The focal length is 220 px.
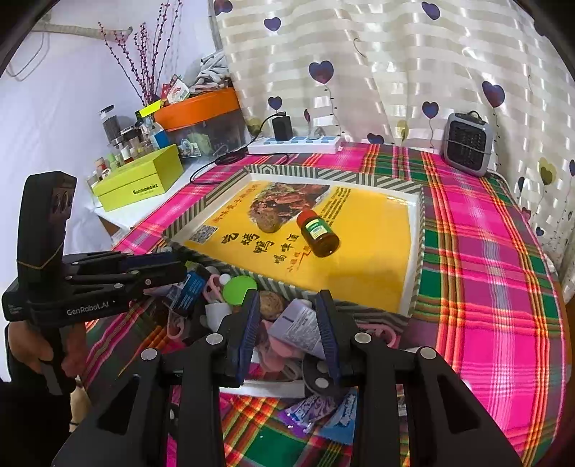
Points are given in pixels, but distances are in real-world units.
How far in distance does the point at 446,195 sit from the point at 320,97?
15.99 inches

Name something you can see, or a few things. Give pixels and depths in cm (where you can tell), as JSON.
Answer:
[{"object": "yellow-green box", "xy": [138, 186], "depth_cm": 49.0}, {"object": "white tube", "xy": [300, 329], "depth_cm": 15.6}, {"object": "red cap", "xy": [308, 217], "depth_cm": 25.2}, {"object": "round brown cookie", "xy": [267, 220], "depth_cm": 27.6}, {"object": "green disc", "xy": [239, 289]}, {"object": "orange-lidded bin", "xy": [201, 115], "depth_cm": 50.8}]

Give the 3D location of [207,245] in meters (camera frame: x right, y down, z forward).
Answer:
(-0.110, 0.007, 0.296)

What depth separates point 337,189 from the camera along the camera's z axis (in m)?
0.351

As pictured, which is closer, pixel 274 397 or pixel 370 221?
pixel 274 397

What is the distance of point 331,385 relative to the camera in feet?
0.425

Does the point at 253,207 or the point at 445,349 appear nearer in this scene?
the point at 445,349

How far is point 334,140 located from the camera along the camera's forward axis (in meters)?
0.506

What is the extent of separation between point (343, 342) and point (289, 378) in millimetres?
101

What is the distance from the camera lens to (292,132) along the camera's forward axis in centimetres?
57.1

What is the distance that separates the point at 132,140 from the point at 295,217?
0.952 metres

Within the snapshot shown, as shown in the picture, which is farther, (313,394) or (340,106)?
(340,106)

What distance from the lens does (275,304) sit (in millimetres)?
186

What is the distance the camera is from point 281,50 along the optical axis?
1.429ft

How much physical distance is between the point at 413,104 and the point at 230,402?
62.1 centimetres

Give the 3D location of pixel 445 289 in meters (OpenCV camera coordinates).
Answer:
(0.165, 0.051, 0.181)

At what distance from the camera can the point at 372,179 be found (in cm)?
31.6

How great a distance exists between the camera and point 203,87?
46.8 centimetres
